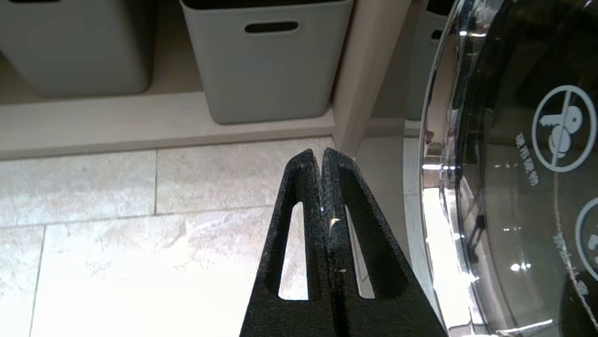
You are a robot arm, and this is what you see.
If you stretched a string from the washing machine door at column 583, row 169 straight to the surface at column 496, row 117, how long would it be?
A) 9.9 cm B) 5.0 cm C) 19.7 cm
A
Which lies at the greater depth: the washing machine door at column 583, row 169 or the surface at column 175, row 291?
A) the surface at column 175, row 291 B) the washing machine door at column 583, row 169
A
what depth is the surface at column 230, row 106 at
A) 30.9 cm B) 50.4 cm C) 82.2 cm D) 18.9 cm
C
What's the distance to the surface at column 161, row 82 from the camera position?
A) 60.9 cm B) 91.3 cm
B
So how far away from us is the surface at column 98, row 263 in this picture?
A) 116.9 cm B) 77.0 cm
B
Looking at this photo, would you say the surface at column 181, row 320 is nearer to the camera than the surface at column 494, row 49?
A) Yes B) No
B
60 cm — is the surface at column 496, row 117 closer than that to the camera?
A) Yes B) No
A
